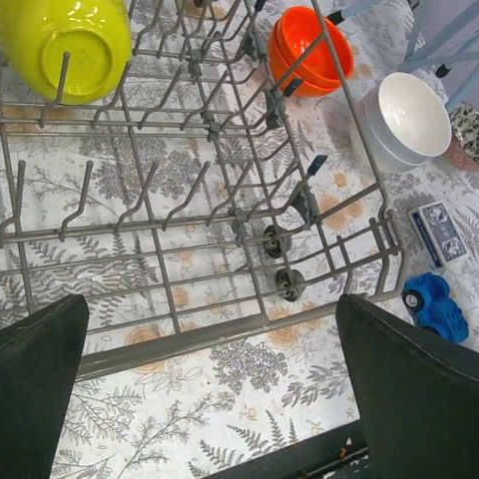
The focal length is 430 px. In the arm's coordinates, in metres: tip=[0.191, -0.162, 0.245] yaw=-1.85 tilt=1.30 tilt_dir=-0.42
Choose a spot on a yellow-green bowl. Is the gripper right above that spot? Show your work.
Yellow-green bowl: pixel (43, 29)
Where the gripper would land: (83, 366)
Error right in the picture ≈ -0.077 m
Error up in the picture ≈ 0.226 m
Picture right, in the arm's axes = (cos(yaw), sin(yaw)) = (cos(-1.85), sin(-1.85)) = (-0.276, -0.961)
Picture up, in the arm's axes = (-sin(yaw), cos(yaw)) = (0.961, -0.276)
Move = error right * picture right + error up * picture up = -0.077 * (-0.276, -0.961) + 0.226 * (0.961, -0.276) = (0.238, 0.012) m
New position = tip + move = (0.191, -0.162) + (0.238, 0.012) = (0.429, -0.150) m
Distance to move = sqrt(0.238^2 + 0.012^2) = 0.238 m
Lined up (within 0.02 m)? 0.238 >= 0.02, so no
